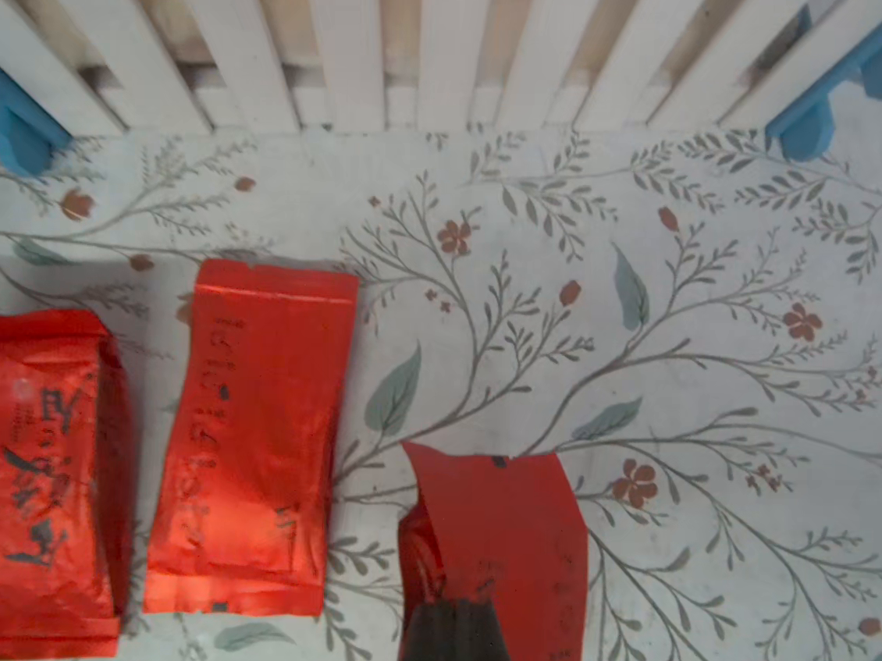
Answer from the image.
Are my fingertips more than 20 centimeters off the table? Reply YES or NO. NO.
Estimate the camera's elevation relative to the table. 18.6 centimeters.
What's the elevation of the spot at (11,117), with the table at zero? 2.2 centimeters.
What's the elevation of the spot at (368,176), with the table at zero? 0.0 centimeters.
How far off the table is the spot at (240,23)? 5.3 centimeters.
